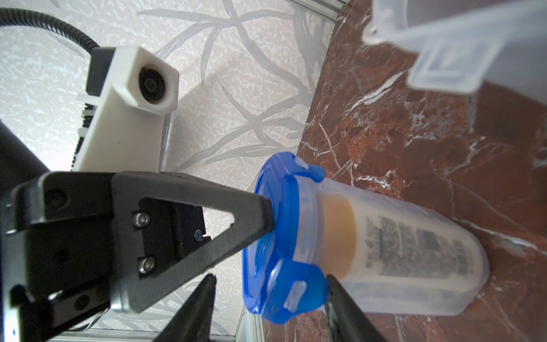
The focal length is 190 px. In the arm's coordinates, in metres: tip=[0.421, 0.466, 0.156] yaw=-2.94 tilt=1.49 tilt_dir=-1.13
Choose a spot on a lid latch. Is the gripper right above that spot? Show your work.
Lid latch: at (298, 291)
Where the gripper would land: (357, 295)
Offset right in the image ≈ 0.013 m (measured parallel to the ground, though from here the point appears left of the landing spot)
Offset up in the image ≈ -0.007 m (measured parallel to the ground, though from here the point appears above the landing spot)
Image right, in the arm's axes = (cos(yaw), sin(yaw)) = (cos(-2.94), sin(-2.94)) = (-0.980, -0.200)
Image up, in the arm's axes = (-sin(yaw), cos(yaw)) = (0.200, -0.980)
Move = offset right * image right + offset up * image up = 0.013 * (-0.980, -0.200) + (-0.007) * (0.200, -0.980) = (-0.014, 0.004) m
Goal = tip + move = (0.421, 0.466) + (-0.014, 0.004) = (0.407, 0.470) m
Length of the move = sqrt((-0.014)^2 + 0.004^2) = 0.015 m
Lined up (within 0.02 m)? 0.015 < 0.02, so yes
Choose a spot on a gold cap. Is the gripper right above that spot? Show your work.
Gold cap: at (339, 239)
Where the gripper would land: (357, 295)
Offset right in the image ≈ 0.026 m (measured parallel to the ground, though from here the point appears left of the landing spot)
Offset up in the image ≈ 0.012 m
Image right, in the arm's axes = (cos(yaw), sin(yaw)) = (cos(-2.94), sin(-2.94)) = (-0.980, -0.200)
Image up, in the arm's axes = (-sin(yaw), cos(yaw)) = (0.200, -0.980)
Move = offset right * image right + offset up * image up = 0.026 * (-0.980, -0.200) + 0.012 * (0.200, -0.980) = (-0.023, -0.017) m
Goal = tip + move = (0.421, 0.466) + (-0.023, -0.017) = (0.398, 0.449) m
Length of the move = sqrt((-0.023)^2 + (-0.017)^2) = 0.029 m
Lined up (within 0.02 m)? 0.029 >= 0.02, so no
